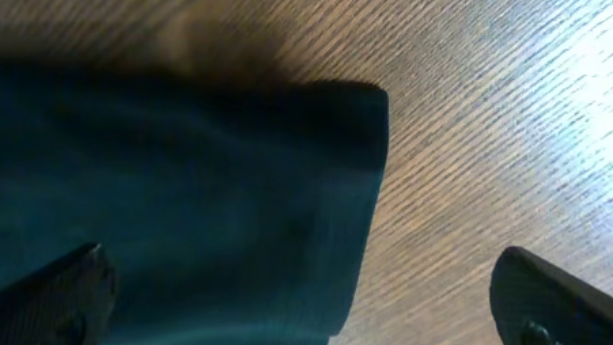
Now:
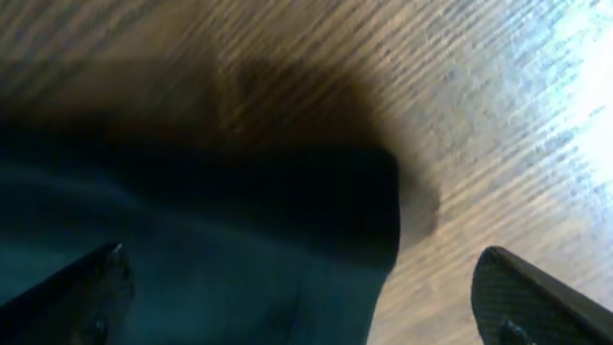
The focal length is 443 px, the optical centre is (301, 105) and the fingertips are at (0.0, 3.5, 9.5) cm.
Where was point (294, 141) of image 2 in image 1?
[313, 81]
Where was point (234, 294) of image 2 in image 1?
[263, 210]
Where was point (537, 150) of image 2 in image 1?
[490, 87]
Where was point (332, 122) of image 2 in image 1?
[340, 66]
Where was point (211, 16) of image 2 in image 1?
out of view
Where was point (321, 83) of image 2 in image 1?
[333, 37]
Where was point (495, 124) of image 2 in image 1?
[458, 68]
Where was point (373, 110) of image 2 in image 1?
[370, 57]
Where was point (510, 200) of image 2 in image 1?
[472, 128]
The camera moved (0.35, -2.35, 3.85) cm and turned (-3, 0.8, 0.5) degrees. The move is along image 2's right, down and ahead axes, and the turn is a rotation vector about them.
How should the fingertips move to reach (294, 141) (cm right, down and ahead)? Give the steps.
In image 1: (313, 81)
Lens distortion: small
Corrected for the turn = (313, 81) rotated by (3, -0.8, -0.5) degrees = (307, 58)
Parallax in y = 58 - 141 = -83 px
Pixels from centre = 58 - 105 = -47 px
Depth = (focal length * move down - pixels from centre * move ahead) / parallax = (443 * (-2.35) - (-47) * 3.85) / (-83) = (-1041.05 - (-180.95)) / (-83) = -860.1 / (-83) = 10.4 cm
Right of the camera = (x - centre x) * depth / focal length = (294 - 301) * 10.4 / 443 = -0.2 cm
Down from the camera = (y - centre y) * depth / focal length = (141 - 105) * 10.4 / 443 = 0.8 cm
From the fingertips = (right, down, depth) - fingertips = (-0.2, 0.8, 10.4) - (0.0, 3.5, 9.5) = (-0.2, -2.7, 0.9) cm
Would closing now pinch that exact spot? no
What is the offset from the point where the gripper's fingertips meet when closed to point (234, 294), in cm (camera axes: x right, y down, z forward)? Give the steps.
In image 1: (263, 210)
Lens distortion: small
Corrected for the turn = (263, 210) rotated by (3, -0.8, -0.5) degrees = (258, 186)
Parallax in y = 186 - 294 = -108 px
Pixels from centre = 186 - 105 = 81 px
Depth = (focal length * move down - pixels from centre * move ahead) / parallax = (443 * (-2.35) - 81 * 3.85) / (-108) = (-1041.05 - 311.85) / (-108) = -1352.9 / (-108) = 12.5 cm
Right of the camera = (x - centre x) * depth / focal length = (234 - 301) * 12.5 / 443 = -1.9 cm
Down from the camera = (y - centre y) * depth / focal length = (294 - 105) * 12.5 / 443 = 5.3 cm
From the fingertips = (right, down, depth) - fingertips = (-1.9, 5.3, 12.5) - (0.0, 3.5, 9.5) = (-1.9, 1.8, 3.0) cm
Would closing now pinch that exact spot? no
